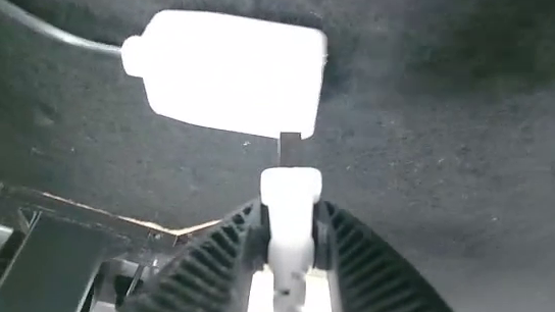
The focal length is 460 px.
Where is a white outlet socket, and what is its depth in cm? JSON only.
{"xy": [233, 72], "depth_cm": 12.8}
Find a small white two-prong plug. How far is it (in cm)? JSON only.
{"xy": [290, 189], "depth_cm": 12.0}
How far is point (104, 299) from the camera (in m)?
0.383
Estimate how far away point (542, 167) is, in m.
0.168
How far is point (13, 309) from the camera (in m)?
0.204
